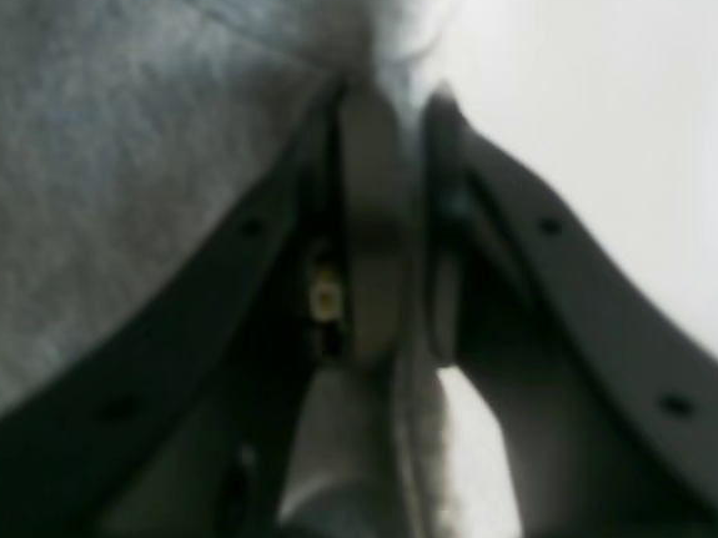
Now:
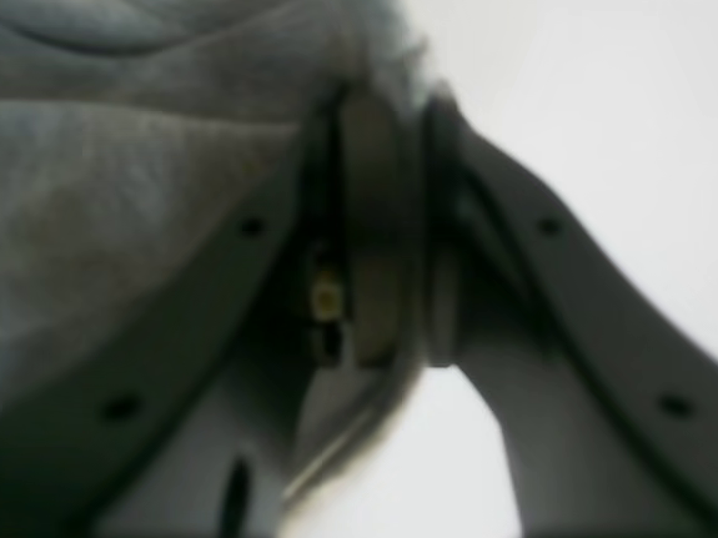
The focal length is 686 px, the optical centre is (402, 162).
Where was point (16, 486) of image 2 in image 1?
on the gripper
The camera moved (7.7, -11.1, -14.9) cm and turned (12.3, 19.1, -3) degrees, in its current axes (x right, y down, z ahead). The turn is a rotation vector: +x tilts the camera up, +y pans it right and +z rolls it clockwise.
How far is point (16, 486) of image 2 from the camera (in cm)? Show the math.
Match in image 1: it moves with the camera, so can't triangulate
Depth ≈ 5.2 cm
